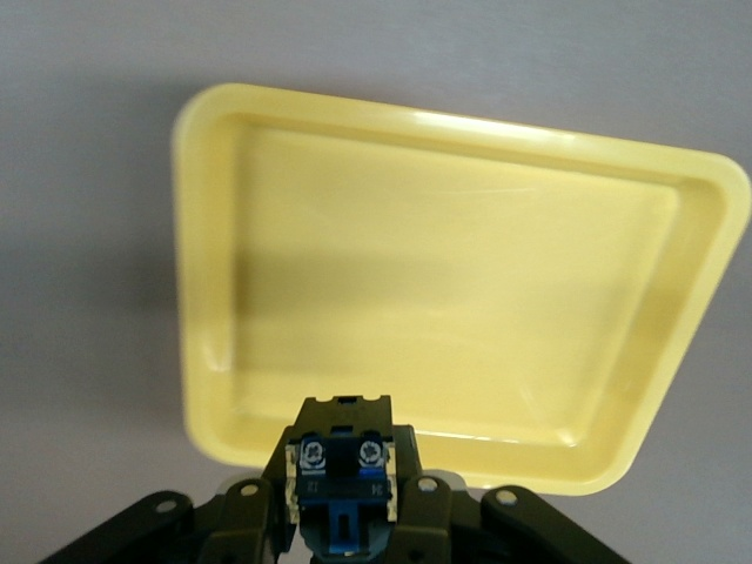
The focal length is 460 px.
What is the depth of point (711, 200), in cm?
26.6
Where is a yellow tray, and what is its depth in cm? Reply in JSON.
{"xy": [510, 279], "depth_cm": 30.9}
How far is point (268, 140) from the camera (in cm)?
27.2
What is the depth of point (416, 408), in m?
0.351
